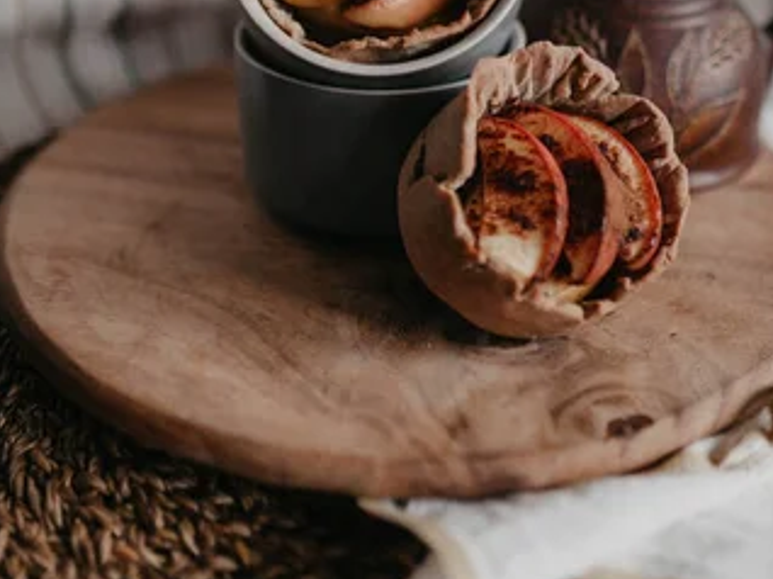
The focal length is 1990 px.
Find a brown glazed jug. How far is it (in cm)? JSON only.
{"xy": [676, 10], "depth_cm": 68.4}
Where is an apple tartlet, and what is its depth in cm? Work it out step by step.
Position in the image: (540, 193)
Opposite edges: (443, 300), (635, 96)
Apparent size = √((635 - 443)² + (300 - 96)²) = 280 px
Real size ≈ 8.3 cm
Depth = focal length · real size / apparent size = 1990 · 8.3 / 280 = 59.0 cm
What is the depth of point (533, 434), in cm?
57.1
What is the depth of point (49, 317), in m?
0.618
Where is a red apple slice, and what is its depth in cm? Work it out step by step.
Position in the image: (582, 200)
Opposite edges: (557, 113), (596, 283)
Apparent size = √((596 - 557)² + (283 - 113)²) = 174 px
Real size ≈ 5.2 cm
Depth = focal length · real size / apparent size = 1990 · 5.2 / 174 = 59.5 cm
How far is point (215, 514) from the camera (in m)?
0.578
